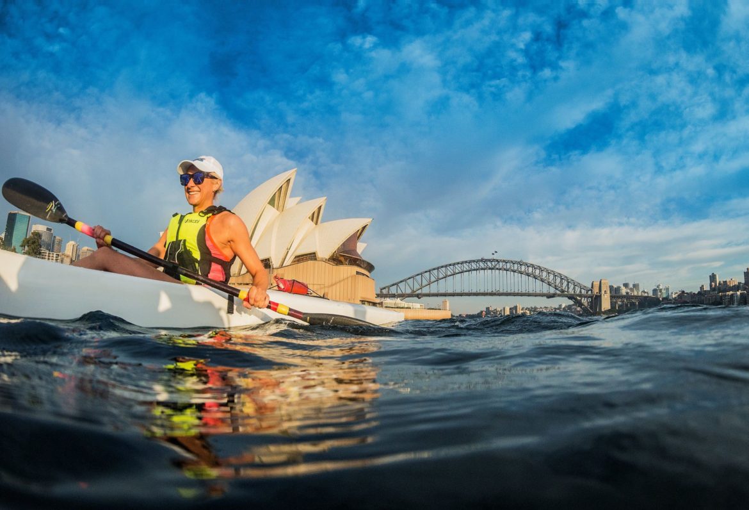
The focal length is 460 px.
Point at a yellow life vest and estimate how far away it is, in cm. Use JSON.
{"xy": [196, 246], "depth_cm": 233.8}
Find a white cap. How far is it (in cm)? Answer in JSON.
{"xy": [202, 166], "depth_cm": 239.4}
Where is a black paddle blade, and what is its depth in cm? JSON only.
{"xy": [335, 320], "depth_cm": 272.8}
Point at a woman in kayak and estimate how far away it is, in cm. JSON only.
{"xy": [193, 238], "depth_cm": 233.3}
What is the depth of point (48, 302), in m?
1.893
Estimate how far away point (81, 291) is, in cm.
196.9
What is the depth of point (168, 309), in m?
2.148
